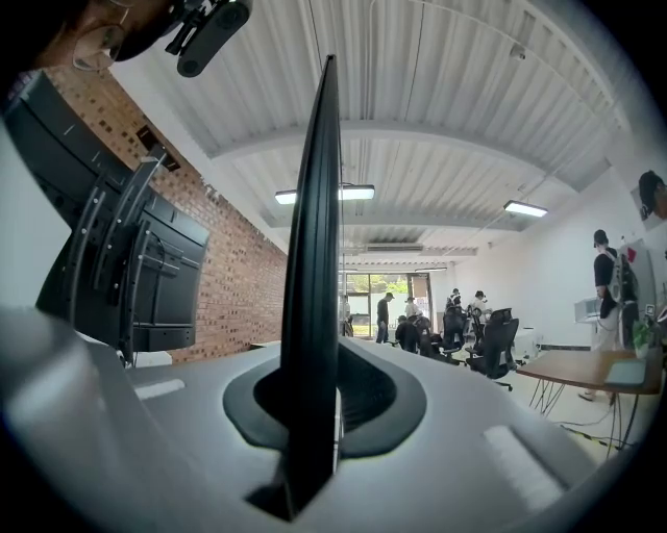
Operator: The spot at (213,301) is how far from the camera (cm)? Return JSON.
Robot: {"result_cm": 135.7}
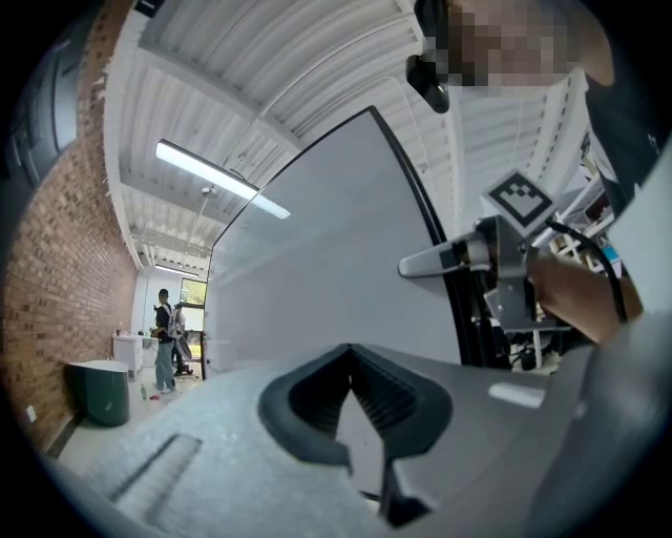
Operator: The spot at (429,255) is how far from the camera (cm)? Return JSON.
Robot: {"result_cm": 14.7}
